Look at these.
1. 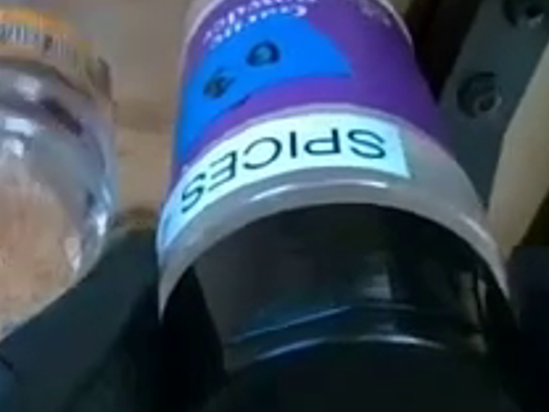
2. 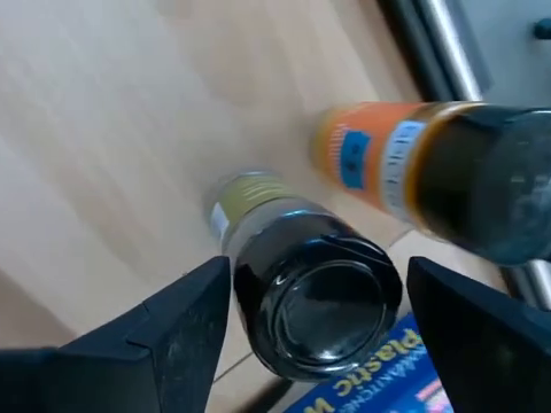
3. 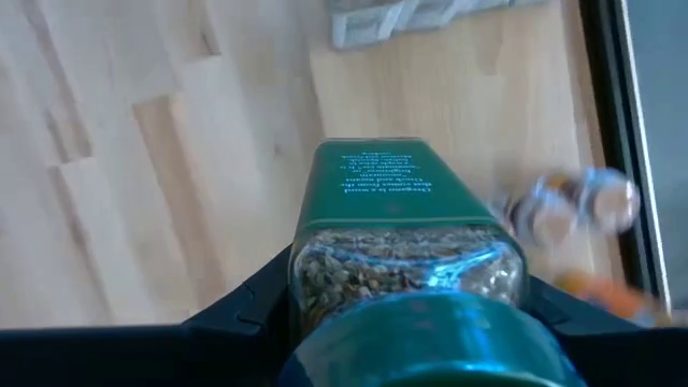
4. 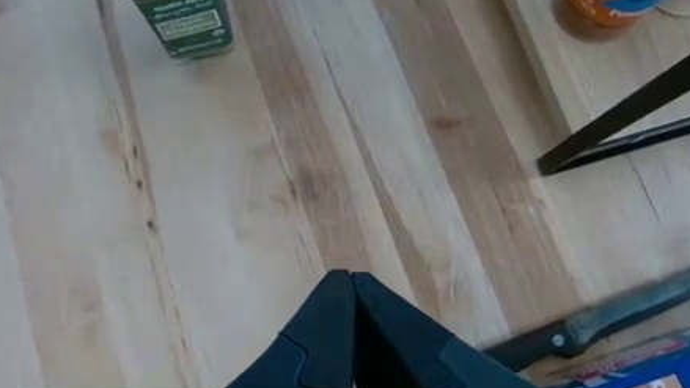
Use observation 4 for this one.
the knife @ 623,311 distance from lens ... 291 millimetres
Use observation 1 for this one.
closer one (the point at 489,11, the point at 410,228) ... the point at 410,228
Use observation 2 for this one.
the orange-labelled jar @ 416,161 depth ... 118 millimetres
